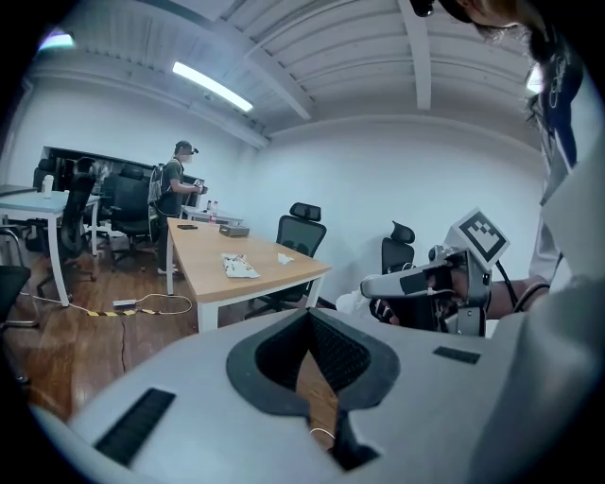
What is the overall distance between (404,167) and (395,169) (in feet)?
0.33

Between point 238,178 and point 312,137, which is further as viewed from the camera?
point 238,178

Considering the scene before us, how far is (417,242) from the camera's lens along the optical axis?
1.26 metres

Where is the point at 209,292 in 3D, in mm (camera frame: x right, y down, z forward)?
(-251, 139, 324)

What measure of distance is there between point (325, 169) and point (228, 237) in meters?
1.65

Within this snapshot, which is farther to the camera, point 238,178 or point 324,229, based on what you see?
point 238,178

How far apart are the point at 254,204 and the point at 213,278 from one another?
2.66 meters

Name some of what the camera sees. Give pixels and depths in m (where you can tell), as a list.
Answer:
- person (174,188)
- pack (238,267): 0.479 m

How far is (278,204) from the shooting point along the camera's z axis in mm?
2436

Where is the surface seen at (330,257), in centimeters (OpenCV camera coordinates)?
(33.2, 22.6, 180.7)

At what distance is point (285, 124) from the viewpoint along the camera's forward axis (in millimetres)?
2411

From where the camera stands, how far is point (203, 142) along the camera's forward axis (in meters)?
2.32

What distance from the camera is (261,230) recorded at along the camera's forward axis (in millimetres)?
2614

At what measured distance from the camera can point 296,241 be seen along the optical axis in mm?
1522

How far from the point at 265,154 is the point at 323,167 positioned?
1665 millimetres

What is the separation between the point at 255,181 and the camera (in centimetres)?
288.2

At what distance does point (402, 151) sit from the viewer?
52.92 inches

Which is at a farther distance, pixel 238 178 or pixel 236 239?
pixel 238 178
